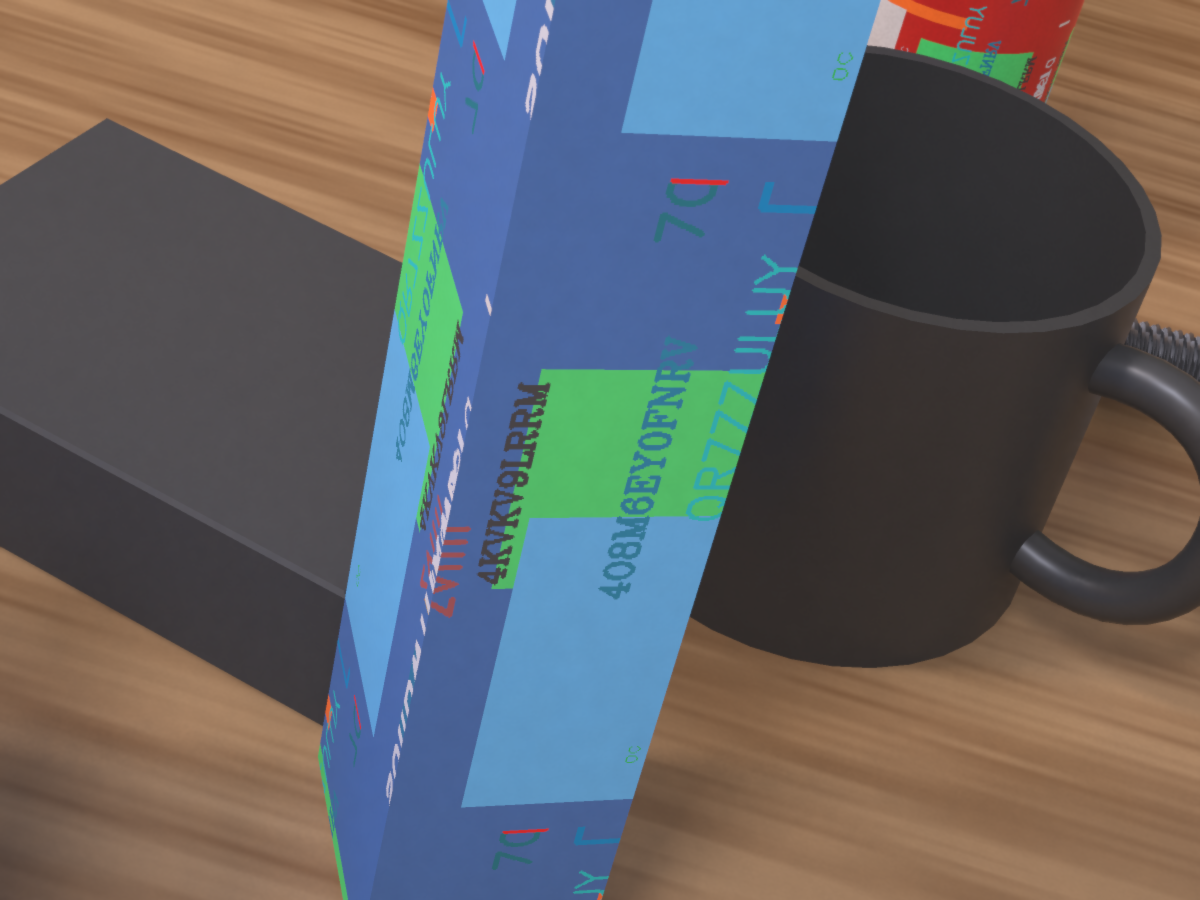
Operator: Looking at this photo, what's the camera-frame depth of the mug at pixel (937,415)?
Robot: About 0.386 m
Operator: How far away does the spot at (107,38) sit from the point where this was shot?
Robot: About 0.541 m
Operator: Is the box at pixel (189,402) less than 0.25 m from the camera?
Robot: Nope
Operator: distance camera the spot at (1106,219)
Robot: About 0.428 m
